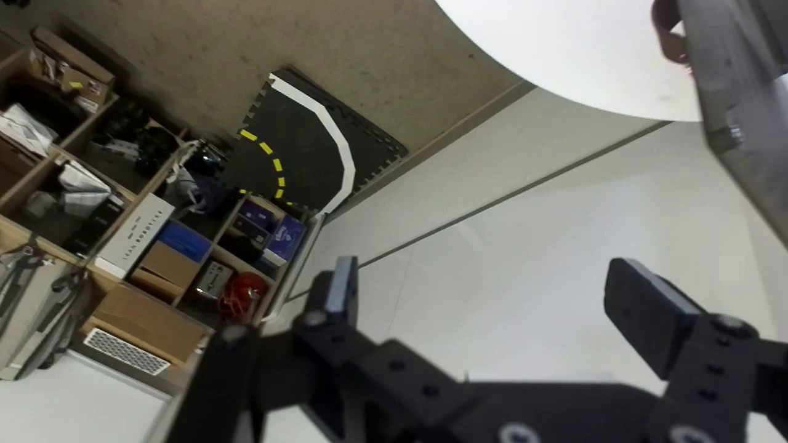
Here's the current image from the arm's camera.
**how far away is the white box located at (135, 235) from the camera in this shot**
2.05 metres, roughly.

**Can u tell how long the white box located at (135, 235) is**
around 0.43 metres

